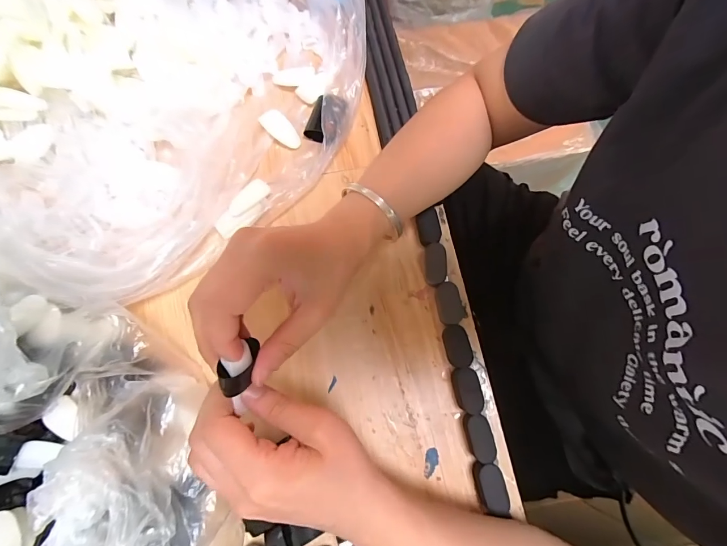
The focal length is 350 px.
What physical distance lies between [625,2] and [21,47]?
47.4cm

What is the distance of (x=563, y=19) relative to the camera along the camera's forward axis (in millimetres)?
232

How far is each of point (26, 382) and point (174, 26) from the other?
0.361 metres

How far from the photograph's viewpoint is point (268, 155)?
35.7 cm

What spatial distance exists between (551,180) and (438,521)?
0.761 metres

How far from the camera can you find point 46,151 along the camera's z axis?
34.3 centimetres

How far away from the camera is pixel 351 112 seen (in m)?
0.352

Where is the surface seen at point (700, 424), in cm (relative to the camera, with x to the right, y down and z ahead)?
(18.9, 8.5, 19.8)

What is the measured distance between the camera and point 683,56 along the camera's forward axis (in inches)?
6.75

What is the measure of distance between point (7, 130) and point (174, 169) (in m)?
0.170

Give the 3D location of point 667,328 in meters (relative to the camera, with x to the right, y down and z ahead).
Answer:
(0.181, 0.033, 0.209)

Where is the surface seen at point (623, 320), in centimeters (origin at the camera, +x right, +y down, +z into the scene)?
(19.0, 3.5, 25.8)

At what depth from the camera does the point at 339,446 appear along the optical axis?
204mm

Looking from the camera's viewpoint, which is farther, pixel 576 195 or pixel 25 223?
pixel 25 223

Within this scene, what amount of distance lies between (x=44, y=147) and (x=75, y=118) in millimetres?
40

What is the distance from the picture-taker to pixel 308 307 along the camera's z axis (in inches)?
8.29

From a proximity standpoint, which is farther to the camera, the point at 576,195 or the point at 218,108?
the point at 218,108

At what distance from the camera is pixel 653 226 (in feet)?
0.703

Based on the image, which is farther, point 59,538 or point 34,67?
point 34,67

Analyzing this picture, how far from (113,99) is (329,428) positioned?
1.232 ft

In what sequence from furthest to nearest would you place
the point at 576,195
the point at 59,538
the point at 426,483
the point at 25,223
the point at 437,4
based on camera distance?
the point at 437,4
the point at 25,223
the point at 426,483
the point at 576,195
the point at 59,538

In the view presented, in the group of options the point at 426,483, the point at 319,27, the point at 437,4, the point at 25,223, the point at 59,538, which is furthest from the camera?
the point at 437,4

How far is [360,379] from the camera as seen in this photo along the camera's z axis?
311 mm
